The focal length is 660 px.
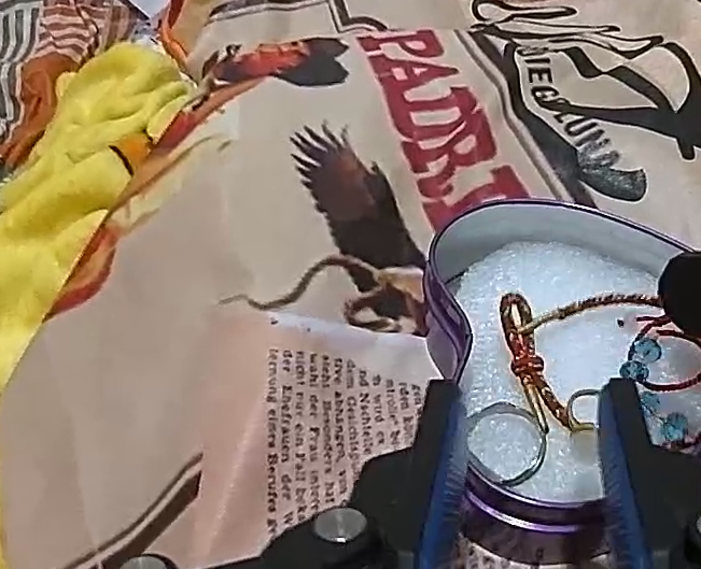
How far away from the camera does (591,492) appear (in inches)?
5.47

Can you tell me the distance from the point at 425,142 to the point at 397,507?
182 mm

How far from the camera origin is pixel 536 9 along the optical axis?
0.387m

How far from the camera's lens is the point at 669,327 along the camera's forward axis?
17.1 centimetres

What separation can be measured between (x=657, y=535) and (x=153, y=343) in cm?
17.2

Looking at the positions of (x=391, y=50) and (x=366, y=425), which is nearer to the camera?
(x=366, y=425)

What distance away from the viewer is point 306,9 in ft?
1.385

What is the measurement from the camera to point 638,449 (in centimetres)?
9.2

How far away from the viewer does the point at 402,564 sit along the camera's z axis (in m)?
0.080

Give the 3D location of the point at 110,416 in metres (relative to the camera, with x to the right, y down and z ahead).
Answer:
(-0.083, 0.044, 0.212)

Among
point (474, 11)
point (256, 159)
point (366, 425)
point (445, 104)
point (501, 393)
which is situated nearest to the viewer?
point (501, 393)

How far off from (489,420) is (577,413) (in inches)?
0.88

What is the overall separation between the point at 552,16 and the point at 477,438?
30.7cm

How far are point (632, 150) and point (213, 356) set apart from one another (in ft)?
0.549

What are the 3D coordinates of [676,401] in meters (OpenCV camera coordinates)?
(0.083, 0.032, 0.154)

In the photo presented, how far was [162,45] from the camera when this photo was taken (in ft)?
1.830

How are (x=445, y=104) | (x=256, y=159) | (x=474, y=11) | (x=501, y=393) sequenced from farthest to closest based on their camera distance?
(x=474, y=11) → (x=445, y=104) → (x=256, y=159) → (x=501, y=393)

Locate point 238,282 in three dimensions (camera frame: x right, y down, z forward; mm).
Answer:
(-35, 0, 205)

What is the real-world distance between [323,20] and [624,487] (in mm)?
398

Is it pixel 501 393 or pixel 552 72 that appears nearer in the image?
pixel 501 393

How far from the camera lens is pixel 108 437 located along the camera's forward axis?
0.686ft

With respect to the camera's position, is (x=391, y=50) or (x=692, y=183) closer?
(x=692, y=183)

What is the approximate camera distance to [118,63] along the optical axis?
0.440m
